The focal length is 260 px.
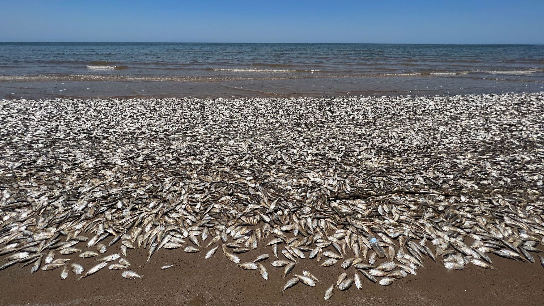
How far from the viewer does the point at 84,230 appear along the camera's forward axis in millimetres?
4863

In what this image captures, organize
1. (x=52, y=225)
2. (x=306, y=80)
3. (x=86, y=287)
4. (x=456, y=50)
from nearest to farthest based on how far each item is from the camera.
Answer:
(x=86, y=287)
(x=52, y=225)
(x=306, y=80)
(x=456, y=50)

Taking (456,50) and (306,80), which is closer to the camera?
(306,80)

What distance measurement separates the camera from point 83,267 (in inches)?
164

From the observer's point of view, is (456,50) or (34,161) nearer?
(34,161)

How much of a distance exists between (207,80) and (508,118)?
20.7 metres

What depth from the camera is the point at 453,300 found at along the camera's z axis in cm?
376

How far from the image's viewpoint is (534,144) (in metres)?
8.62

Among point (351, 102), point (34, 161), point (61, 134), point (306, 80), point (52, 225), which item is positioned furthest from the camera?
point (306, 80)

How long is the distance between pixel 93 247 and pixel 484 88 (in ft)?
88.4

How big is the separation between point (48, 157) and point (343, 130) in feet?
31.3

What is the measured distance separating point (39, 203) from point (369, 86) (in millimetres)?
21314

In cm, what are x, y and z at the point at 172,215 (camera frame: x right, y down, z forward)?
(-198, 124, 523)

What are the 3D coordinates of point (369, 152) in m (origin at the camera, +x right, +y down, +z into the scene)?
(3.00, 0.00, 8.07)

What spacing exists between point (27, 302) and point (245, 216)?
11.2 ft

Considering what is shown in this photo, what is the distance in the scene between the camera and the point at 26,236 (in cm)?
465

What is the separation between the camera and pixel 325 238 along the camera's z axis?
4.77 metres

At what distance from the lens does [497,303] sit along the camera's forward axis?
3732 mm

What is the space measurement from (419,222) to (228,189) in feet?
13.1

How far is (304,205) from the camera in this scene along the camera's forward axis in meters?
5.56

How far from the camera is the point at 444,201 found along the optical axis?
18.6 ft

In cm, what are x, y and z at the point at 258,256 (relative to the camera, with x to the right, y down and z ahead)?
(-23, 175, 445)

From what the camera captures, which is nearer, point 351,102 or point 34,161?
point 34,161
